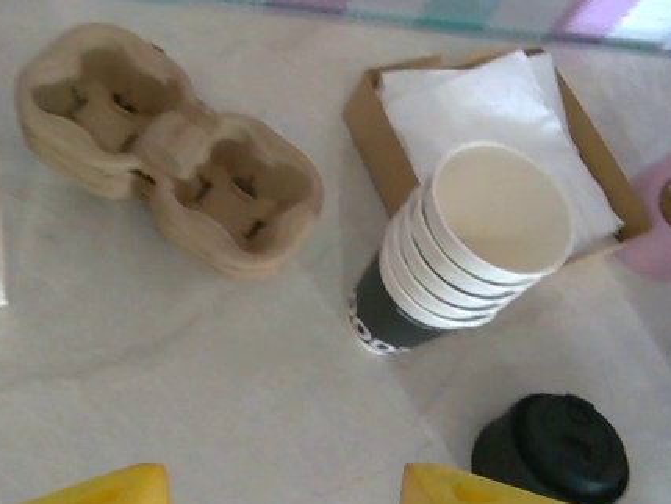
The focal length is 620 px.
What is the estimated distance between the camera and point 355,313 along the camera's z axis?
1.526ft

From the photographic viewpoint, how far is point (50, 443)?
37.7 centimetres

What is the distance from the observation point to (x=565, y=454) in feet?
1.39

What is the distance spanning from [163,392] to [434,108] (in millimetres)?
347

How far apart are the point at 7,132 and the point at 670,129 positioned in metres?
0.71

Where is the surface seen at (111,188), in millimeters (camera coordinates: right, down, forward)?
(-154, -44, 413)

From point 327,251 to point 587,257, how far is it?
8.77 inches

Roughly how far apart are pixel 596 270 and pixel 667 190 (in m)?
0.09

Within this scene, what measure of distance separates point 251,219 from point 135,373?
138 millimetres

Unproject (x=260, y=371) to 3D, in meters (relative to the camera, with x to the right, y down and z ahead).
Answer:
(-0.056, 0.088, 0.448)

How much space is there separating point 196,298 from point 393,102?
0.24 meters

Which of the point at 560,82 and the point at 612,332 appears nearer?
the point at 612,332

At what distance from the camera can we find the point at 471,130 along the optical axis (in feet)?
1.93

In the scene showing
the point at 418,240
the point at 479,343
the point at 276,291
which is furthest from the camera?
the point at 479,343

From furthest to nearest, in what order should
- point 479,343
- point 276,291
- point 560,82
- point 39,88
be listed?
point 560,82 → point 479,343 → point 276,291 → point 39,88

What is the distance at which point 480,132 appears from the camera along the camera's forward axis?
0.59m

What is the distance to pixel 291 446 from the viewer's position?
43.2 cm

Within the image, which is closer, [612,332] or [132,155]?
[132,155]

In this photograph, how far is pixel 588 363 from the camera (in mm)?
555

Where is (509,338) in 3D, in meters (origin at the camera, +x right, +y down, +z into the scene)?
(0.147, 0.074, 0.537)

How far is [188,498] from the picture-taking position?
39.2 centimetres

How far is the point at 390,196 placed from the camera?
1.777 feet

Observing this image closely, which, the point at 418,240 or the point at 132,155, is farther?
the point at 132,155
